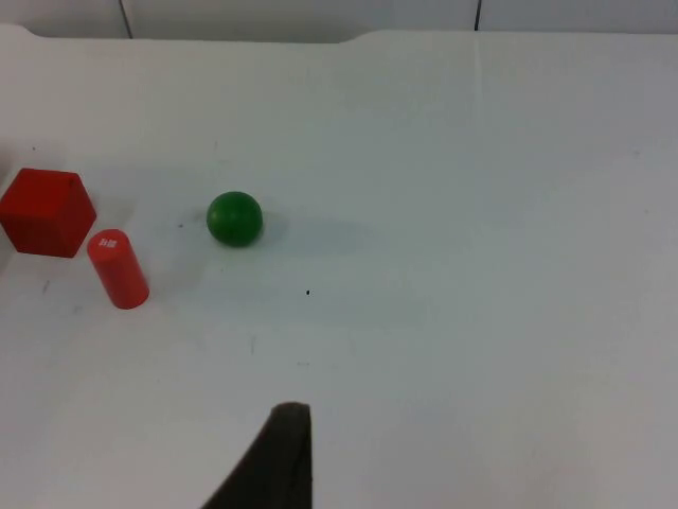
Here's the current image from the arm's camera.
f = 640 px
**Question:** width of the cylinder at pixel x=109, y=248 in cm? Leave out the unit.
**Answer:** 2.8

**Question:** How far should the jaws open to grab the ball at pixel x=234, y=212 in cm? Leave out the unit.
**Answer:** 4.3

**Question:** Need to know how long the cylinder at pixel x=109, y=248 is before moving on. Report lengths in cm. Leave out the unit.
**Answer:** 6.5

